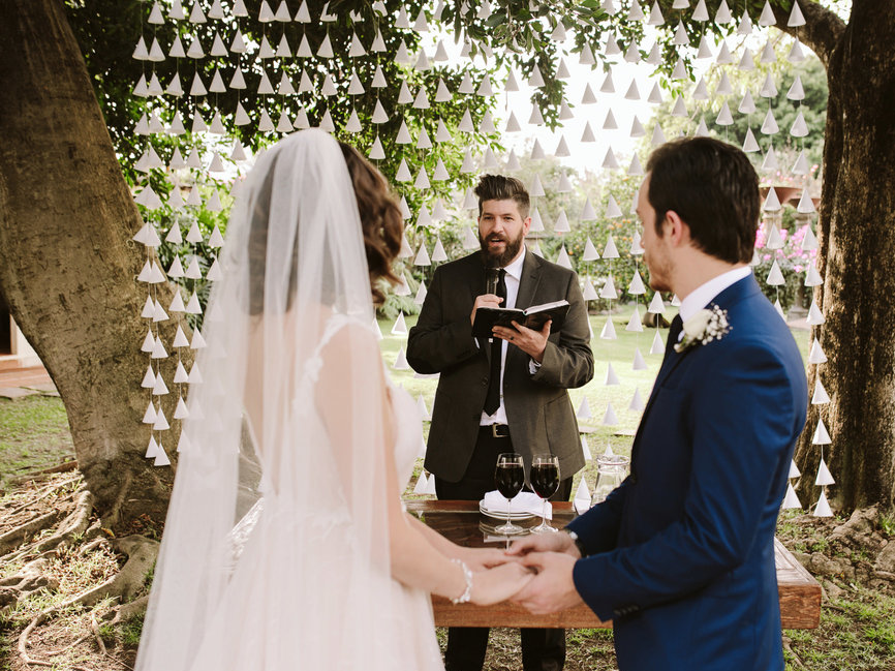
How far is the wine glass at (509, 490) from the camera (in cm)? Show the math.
Endpoints: (510, 453), (511, 535)
Real size ≈ 24.2 cm
Size in pixels = sqrt((511 - 510)^2 + (535 - 453)^2) = 82 px
Focal length ≈ 780 px
Distance from the camera = focal length * real size / size in pixels = 780 * 24.2 / 82 = 230.2 cm
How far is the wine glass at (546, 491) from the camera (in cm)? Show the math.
Endpoints: (544, 455), (544, 532)
Real size ≈ 22.7 cm
Size in pixels = 532 - 455 = 77 px
Distance from the camera = focal length * real size / size in pixels = 780 * 22.7 / 77 = 229.9 cm
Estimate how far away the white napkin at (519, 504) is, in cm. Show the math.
Endpoints: (479, 505), (543, 505)
Real size ≈ 21.3 cm
Size in pixels = 543 - 479 = 64 px
Distance from the camera = focal length * real size / size in pixels = 780 * 21.3 / 64 = 259.6 cm
